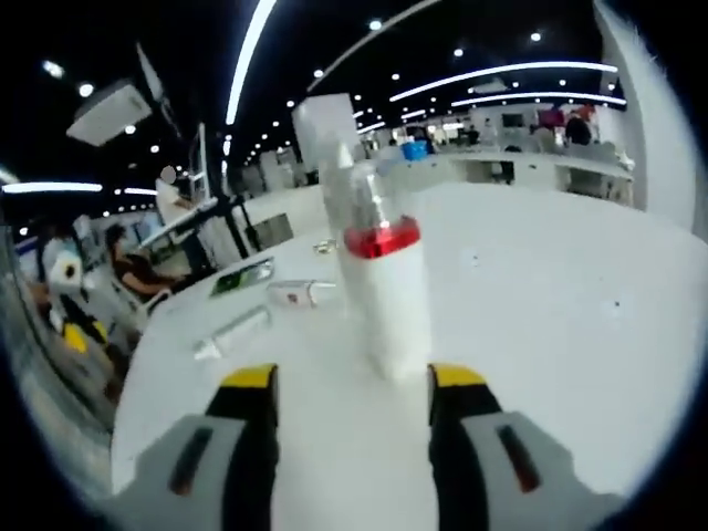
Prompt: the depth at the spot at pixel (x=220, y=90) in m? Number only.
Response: 2.30

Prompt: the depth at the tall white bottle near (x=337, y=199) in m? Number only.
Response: 0.14

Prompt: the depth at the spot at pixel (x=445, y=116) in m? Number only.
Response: 4.48

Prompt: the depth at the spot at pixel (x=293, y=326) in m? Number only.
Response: 0.27

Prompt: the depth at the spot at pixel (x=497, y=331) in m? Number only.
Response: 0.18

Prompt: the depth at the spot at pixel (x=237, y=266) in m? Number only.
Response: 0.56

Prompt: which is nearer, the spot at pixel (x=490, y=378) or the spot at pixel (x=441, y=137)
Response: spot at pixel (x=490, y=378)

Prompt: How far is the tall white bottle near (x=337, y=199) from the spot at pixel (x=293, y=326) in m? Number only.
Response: 0.19

